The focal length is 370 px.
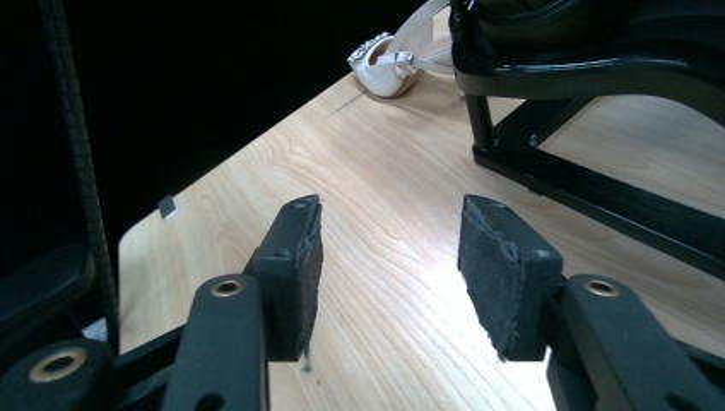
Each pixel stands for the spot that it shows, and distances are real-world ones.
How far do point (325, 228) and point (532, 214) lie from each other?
0.17 metres

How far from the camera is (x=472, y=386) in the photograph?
206 mm

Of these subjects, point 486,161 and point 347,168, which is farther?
point 347,168

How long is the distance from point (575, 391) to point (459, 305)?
0.18 metres

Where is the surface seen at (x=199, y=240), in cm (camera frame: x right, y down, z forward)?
(-18.0, 3.9, 41.1)

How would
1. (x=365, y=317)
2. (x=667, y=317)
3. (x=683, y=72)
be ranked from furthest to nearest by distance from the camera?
(x=365, y=317) → (x=667, y=317) → (x=683, y=72)

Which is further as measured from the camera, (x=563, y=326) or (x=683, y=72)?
(x=683, y=72)

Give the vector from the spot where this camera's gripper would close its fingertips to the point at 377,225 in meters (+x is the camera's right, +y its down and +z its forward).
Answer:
(0.004, 0.011, 0.206)

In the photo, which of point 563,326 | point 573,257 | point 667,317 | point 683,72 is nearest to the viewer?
point 563,326

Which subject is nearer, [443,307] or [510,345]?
[510,345]

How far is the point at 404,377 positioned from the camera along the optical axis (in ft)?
0.73

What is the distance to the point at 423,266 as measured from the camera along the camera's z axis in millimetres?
272

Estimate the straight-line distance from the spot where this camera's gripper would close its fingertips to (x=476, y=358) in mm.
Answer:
143

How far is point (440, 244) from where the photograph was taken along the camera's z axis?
0.917 ft

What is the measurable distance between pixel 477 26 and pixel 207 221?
34.7cm

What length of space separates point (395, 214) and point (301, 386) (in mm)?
150

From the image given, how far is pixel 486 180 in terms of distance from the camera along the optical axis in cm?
30.3

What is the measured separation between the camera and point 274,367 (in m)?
0.26

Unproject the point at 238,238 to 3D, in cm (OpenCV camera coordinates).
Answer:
(-12.7, 3.5, 38.5)

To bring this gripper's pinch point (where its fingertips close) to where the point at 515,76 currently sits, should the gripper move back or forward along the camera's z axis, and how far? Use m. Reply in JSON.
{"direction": "forward", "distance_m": 0.090}

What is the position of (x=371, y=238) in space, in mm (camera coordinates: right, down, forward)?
(9, 28, 311)

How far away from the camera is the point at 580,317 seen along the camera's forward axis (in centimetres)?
6.3

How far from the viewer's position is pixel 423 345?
0.763 ft

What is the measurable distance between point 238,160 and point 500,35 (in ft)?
1.27

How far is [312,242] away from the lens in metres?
0.08

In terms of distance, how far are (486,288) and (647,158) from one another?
246 millimetres

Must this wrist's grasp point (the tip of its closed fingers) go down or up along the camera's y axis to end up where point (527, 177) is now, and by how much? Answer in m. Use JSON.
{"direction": "up", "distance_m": 0.027}
